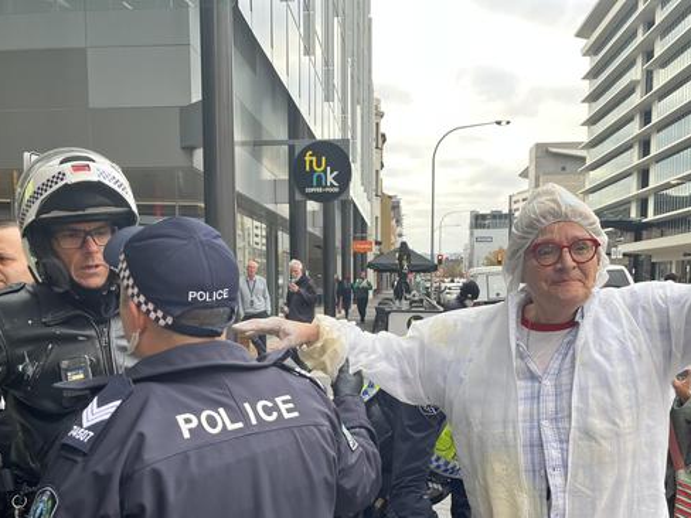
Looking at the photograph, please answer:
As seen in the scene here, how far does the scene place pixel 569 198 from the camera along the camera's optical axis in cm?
188

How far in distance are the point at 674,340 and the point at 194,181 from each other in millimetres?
9565

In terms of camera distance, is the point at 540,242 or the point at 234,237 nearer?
the point at 540,242

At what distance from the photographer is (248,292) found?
9.57 m

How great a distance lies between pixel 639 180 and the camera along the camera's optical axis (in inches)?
2759

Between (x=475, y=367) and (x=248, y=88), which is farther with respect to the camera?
(x=248, y=88)

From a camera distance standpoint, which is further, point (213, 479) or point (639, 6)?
point (639, 6)

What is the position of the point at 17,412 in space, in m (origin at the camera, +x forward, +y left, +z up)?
(1.67, 0.96, -0.45)

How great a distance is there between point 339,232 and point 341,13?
11187 mm

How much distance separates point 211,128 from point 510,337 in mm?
4700

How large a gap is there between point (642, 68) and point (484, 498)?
77.1 m

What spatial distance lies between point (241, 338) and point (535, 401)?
0.99 metres

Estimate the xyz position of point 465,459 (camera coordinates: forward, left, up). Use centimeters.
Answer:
(189, -39, -66)

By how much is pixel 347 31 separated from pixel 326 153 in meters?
25.8

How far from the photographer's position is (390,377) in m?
2.03

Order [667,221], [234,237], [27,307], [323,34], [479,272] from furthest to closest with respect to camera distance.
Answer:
1. [667,221]
2. [323,34]
3. [479,272]
4. [234,237]
5. [27,307]

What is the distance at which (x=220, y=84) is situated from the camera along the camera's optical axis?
5857 millimetres

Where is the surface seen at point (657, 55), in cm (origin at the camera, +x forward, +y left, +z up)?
(6354, -3432, 2235)

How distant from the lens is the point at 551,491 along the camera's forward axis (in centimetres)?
167

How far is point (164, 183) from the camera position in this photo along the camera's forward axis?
10.4m

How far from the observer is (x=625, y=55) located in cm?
7076

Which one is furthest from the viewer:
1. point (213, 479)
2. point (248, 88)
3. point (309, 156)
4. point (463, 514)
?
point (248, 88)

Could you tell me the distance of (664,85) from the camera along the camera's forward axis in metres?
62.5
